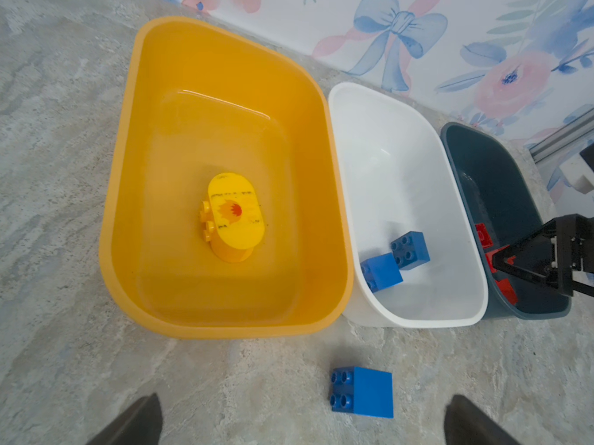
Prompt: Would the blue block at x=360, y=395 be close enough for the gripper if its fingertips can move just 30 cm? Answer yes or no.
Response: Yes

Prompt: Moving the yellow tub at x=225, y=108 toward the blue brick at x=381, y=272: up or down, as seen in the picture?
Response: Down

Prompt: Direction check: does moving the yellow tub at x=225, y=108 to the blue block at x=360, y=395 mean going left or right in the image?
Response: Right

